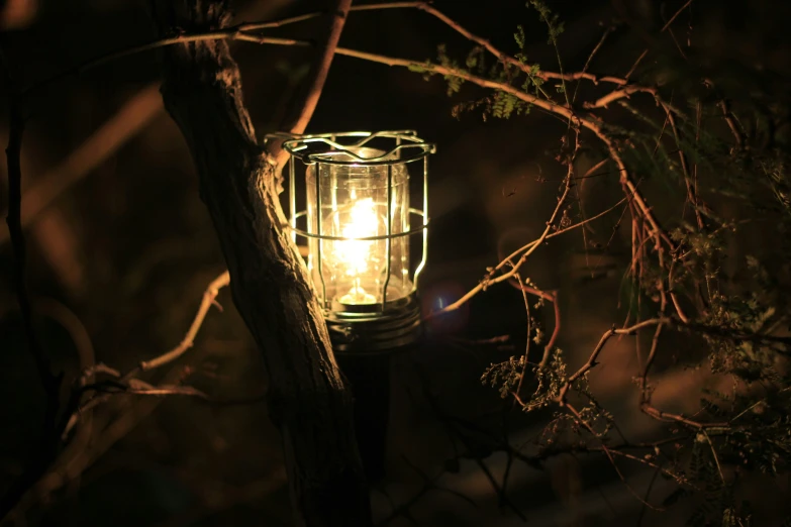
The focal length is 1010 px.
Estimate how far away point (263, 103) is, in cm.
106.6
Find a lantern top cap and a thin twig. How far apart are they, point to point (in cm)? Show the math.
Lantern top cap: at (358, 146), depth ≈ 90.3 cm
Thin twig: at (510, 260), depth ≈ 93.4 cm
Difference across the image ≈ 17.4 cm
Depth difference = 93.4 - 90.3 = 3.1 cm
Distance = √(difference across the image² + depth difference²) = √(17.4² + 3.1²) = 17.7 cm
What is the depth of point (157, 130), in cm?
106.3
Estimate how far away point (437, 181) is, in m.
1.060
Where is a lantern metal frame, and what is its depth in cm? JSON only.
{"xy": [384, 312], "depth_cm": 89.9}
